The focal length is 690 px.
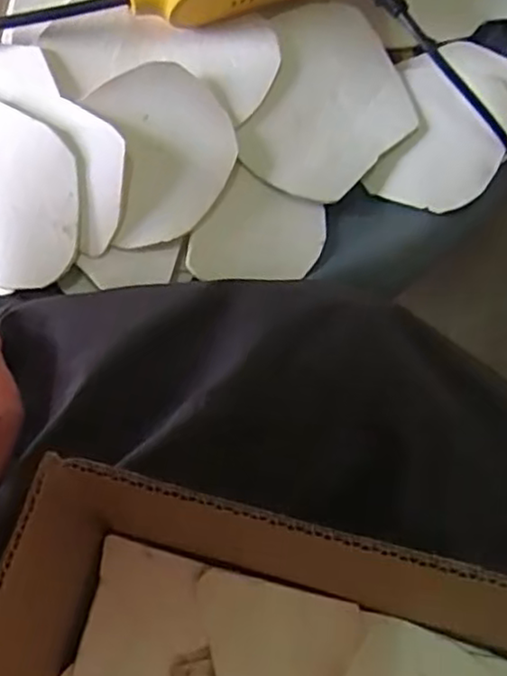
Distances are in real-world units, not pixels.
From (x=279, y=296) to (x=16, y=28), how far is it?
22.1 centimetres

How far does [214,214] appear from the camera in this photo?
0.43 meters

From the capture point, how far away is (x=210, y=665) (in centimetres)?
33.8

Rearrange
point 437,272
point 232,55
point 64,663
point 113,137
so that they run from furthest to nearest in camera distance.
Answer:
point 437,272 → point 232,55 → point 113,137 → point 64,663

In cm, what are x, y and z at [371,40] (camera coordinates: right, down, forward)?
(8.0, -20.2, 46.2)

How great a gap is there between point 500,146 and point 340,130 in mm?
107

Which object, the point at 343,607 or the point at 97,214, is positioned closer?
the point at 343,607

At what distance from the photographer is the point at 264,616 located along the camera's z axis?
33.7 centimetres

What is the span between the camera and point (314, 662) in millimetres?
333

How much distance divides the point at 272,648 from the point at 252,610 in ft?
0.06

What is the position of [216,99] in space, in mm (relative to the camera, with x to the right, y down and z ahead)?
(-23, -145, 413)

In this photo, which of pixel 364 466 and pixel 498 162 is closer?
pixel 364 466

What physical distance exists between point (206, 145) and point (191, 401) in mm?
166

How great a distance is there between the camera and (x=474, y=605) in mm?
326

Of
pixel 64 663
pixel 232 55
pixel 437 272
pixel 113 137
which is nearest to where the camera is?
pixel 64 663

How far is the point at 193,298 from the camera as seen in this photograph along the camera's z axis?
36.4 centimetres

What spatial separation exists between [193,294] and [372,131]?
0.18 m

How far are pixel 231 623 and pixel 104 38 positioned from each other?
33.7 cm

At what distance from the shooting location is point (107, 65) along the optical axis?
40.4cm

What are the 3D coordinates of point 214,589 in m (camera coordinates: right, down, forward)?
(-0.019, 0.121, 0.339)

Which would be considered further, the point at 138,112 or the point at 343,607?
the point at 138,112

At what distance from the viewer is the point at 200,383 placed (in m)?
0.34

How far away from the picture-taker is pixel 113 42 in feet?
1.35
